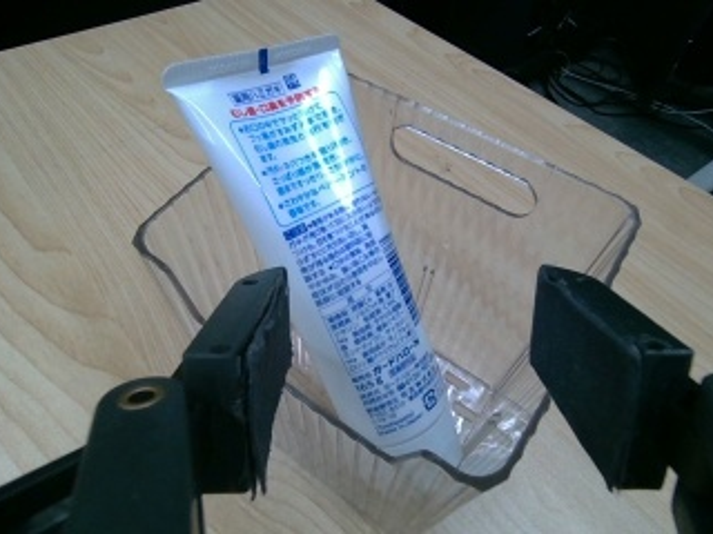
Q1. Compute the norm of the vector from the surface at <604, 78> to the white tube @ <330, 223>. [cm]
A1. 192.1 centimeters.

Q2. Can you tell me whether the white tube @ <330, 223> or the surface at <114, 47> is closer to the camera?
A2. The white tube @ <330, 223>.

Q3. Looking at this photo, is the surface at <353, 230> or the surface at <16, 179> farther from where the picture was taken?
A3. The surface at <16, 179>.

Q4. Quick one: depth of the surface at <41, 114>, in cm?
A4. 32.5 centimeters.

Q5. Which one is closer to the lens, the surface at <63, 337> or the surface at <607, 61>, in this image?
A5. The surface at <63, 337>.

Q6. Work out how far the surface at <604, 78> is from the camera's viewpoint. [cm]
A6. 170.6 centimeters.

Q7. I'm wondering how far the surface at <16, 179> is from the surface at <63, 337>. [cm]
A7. 12.2 centimeters.

